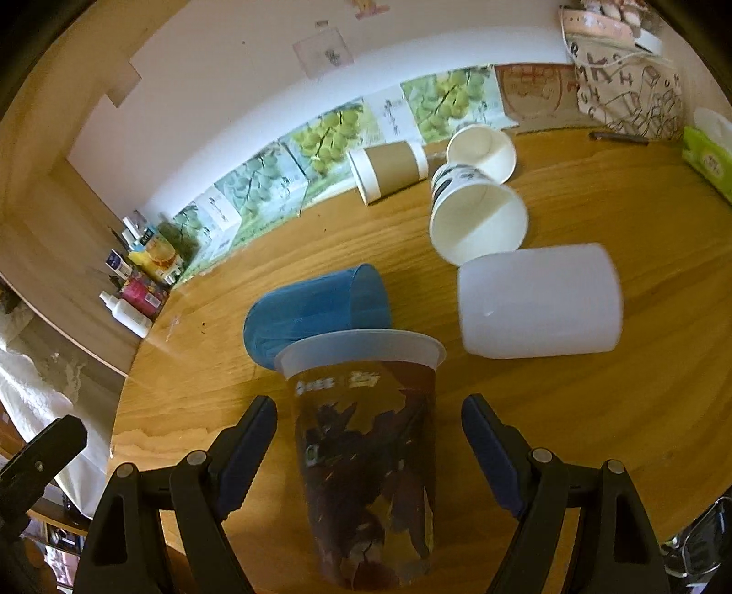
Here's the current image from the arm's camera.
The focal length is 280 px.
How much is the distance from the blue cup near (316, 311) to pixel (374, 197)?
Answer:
19.8 centimeters
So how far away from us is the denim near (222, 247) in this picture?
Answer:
I can't find the denim in this picture.
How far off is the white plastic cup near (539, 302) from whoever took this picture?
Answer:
12.3 centimeters
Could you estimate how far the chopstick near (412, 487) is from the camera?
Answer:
I can't tell, because I don't see any chopstick.
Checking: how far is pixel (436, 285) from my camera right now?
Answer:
21.6 centimeters
